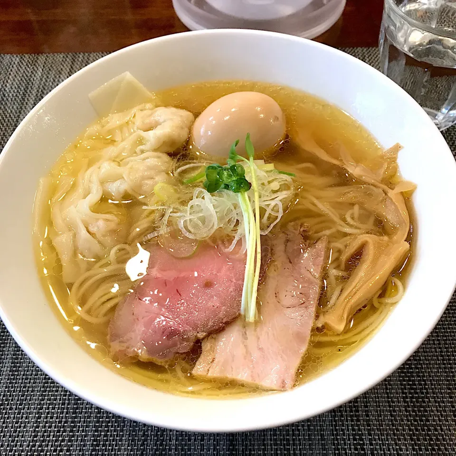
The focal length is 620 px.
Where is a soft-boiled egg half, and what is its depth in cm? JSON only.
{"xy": [238, 125], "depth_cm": 34.6}
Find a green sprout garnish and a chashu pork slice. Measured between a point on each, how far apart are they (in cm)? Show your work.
Green sprout garnish: at (249, 213), depth ≈ 31.5 cm
Chashu pork slice: at (275, 322), depth ≈ 30.8 cm
Difference in the image plane ≈ 5.6 cm
Depth difference = 31.5 − 30.8 = 0.7 cm
Straight-line distance = √(difference in the image plane² + depth difference²) = √(5.6² + 0.7²) = 5.6 cm
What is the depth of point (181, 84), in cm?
38.4
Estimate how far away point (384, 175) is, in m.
0.344
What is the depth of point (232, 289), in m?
0.315
